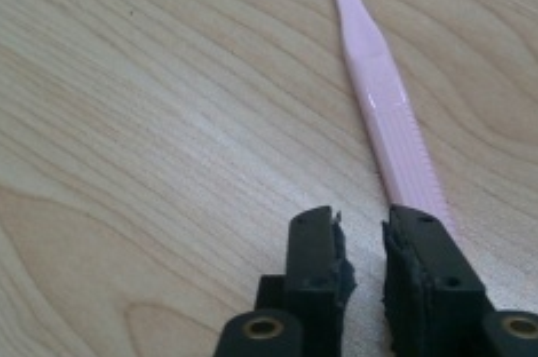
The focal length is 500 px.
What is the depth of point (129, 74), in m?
0.154
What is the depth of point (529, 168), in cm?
12.8
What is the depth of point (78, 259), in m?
0.130
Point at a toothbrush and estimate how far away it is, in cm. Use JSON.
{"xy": [413, 191], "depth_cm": 12.6}
